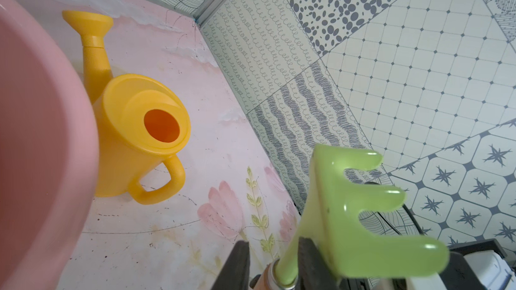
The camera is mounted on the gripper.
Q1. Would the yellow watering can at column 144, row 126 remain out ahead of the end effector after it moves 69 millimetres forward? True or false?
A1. true

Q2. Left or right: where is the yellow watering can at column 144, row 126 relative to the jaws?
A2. The answer is left.

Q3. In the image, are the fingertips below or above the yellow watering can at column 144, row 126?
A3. In the image, the fingertips are below the yellow watering can at column 144, row 126.

